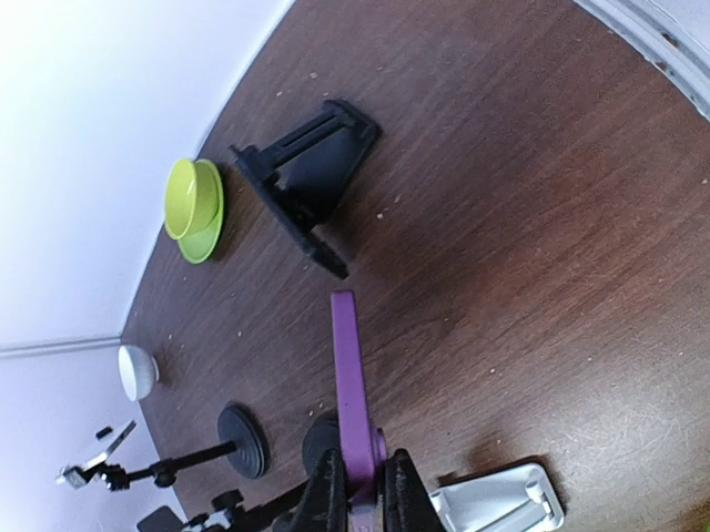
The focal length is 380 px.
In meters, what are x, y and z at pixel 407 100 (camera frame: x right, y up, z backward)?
(0.041, 0.143, -0.306)

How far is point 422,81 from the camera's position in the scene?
0.969ft

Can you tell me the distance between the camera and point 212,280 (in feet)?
1.688

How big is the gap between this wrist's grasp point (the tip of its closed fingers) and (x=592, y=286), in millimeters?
204

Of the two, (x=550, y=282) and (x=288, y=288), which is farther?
(x=288, y=288)

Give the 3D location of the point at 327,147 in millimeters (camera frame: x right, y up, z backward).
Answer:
(-32, 113, -354)

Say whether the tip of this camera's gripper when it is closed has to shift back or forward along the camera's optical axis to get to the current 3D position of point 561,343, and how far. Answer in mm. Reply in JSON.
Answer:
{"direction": "forward", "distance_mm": 141}

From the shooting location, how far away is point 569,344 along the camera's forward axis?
0.229 m

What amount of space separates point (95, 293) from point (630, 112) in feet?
3.168

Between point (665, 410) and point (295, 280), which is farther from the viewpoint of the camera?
point (295, 280)

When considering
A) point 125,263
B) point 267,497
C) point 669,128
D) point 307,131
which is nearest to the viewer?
point 669,128

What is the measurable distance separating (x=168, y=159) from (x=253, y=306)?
31.0cm

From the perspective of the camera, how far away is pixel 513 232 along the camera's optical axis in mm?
255

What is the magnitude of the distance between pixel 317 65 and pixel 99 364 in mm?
962

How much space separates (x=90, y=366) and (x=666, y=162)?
3.898 feet

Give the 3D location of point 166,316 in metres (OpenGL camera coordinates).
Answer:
(-0.361, -0.098, -0.635)

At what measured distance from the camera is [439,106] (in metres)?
0.287

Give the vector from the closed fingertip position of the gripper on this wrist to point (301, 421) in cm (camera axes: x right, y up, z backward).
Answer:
(-7.0, -12.7, -31.1)

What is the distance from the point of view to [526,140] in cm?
24.4

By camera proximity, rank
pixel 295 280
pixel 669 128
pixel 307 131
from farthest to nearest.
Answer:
pixel 295 280 → pixel 307 131 → pixel 669 128

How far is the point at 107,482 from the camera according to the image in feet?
1.038

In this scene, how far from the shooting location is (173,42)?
39.3cm

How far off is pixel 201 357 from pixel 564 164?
554mm

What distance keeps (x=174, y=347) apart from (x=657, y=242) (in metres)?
0.701

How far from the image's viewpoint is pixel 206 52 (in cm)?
43.2

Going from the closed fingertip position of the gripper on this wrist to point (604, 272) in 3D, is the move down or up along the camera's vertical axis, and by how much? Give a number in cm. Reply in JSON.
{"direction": "up", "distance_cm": 4.9}
